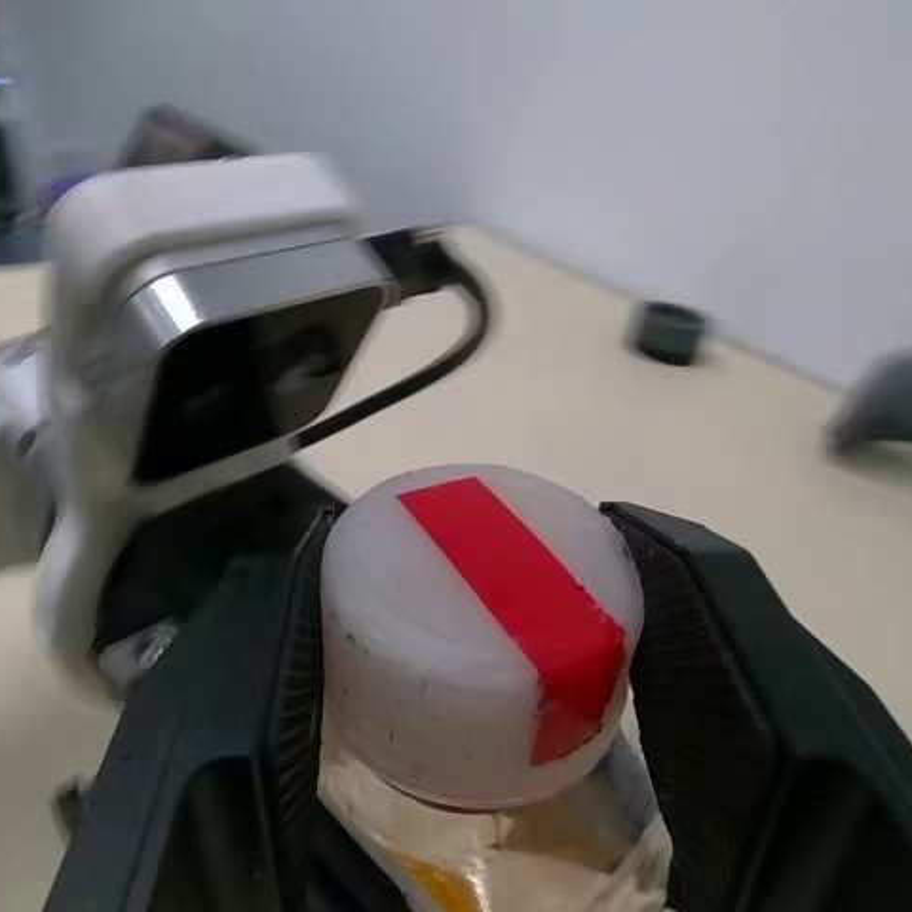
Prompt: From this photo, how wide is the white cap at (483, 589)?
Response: 3.3 centimeters

